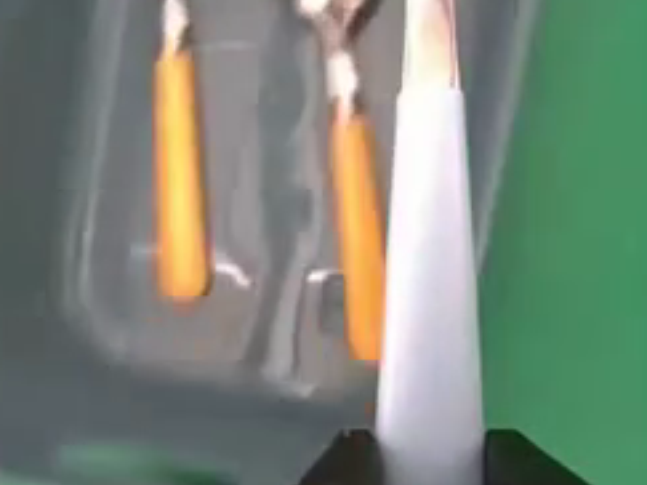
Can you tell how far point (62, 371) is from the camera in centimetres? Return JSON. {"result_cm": 31.1}
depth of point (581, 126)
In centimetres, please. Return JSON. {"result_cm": 33.1}
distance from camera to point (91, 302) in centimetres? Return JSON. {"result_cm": 34.6}
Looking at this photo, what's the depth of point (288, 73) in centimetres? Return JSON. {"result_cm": 34.3}
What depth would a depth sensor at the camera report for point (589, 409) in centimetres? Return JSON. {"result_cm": 32.8}
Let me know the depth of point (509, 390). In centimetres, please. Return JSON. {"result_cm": 33.2}
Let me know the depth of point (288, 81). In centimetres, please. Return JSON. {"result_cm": 34.3}
